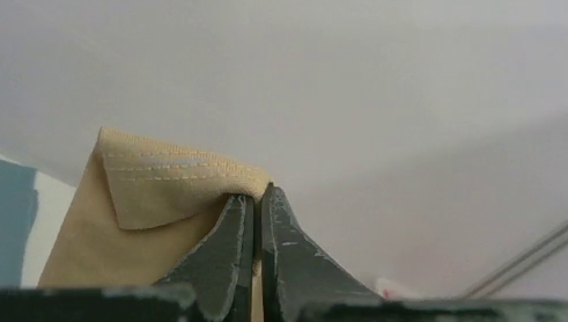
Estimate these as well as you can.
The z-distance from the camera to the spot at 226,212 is 0.12 metres.
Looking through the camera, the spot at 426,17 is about 0.69 metres away.
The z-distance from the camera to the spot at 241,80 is 0.72 metres.
